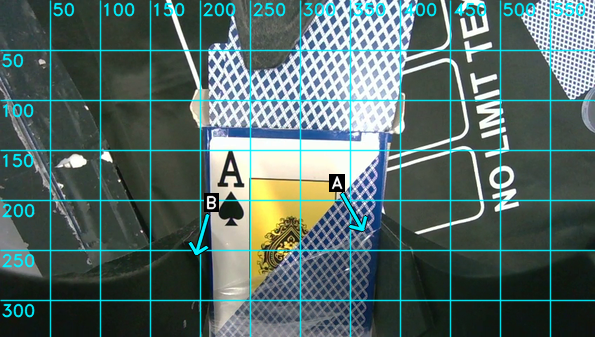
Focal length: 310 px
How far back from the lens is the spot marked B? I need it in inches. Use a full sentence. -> The estimated depth of the spot marked B from the camera is 4.3 in.
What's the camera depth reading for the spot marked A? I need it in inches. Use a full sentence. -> In camera coordinates, the spot marked A has a depth of 4.3 in.
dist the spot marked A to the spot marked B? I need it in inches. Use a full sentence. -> In the real scene, the spot marked A and the spot marked B are separated by 2.4 in, point to point.
